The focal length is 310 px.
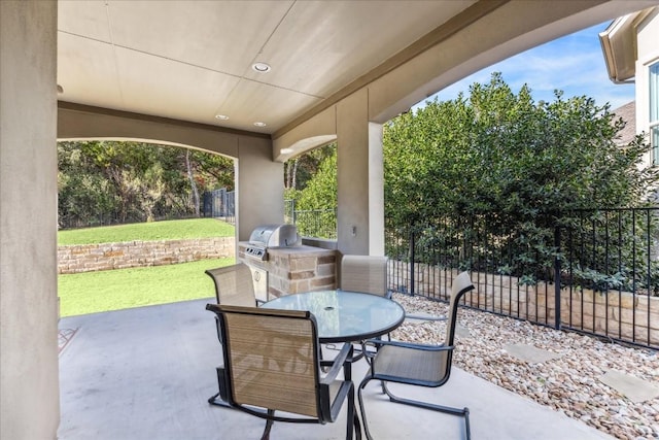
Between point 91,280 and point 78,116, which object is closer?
point 78,116

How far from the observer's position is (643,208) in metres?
3.16

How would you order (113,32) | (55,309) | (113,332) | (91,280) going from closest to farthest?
(55,309)
(113,32)
(113,332)
(91,280)

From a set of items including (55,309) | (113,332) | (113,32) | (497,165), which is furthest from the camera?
(497,165)

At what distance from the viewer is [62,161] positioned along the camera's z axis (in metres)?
11.7

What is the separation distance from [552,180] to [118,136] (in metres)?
6.19

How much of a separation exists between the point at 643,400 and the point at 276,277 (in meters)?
3.73

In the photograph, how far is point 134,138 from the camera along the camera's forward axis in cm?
485

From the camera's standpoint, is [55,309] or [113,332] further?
[113,332]

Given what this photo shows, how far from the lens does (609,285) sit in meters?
3.63

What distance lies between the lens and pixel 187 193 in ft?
45.0

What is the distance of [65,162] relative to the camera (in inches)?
463

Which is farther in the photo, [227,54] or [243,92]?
[243,92]

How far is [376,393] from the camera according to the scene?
243 cm

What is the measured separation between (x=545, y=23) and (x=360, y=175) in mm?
2172

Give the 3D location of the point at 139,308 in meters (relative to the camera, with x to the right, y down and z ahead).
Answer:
(-2.92, 1.36, 4.83)

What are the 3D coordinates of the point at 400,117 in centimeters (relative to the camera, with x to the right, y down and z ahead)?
(149, -215, 664)

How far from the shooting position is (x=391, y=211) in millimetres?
5770

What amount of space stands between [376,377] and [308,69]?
304cm

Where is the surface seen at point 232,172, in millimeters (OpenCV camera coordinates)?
(-4332, -2109, 13992)

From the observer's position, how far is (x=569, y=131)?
4.12 meters

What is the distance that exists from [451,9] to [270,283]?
12.4 feet

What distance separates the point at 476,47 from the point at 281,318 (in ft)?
8.14
